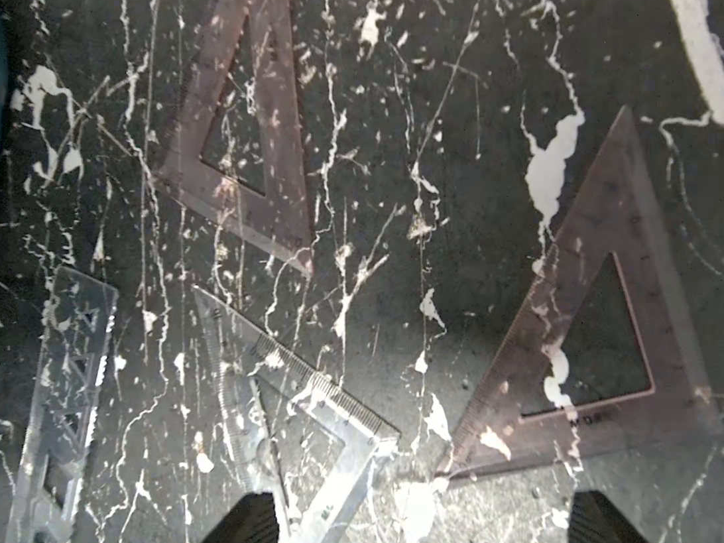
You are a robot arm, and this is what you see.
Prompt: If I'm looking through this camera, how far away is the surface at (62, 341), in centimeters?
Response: 19.8

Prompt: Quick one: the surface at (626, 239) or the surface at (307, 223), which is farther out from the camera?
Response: surface at (307, 223)

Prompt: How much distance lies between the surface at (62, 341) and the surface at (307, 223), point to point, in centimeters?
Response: 11.7

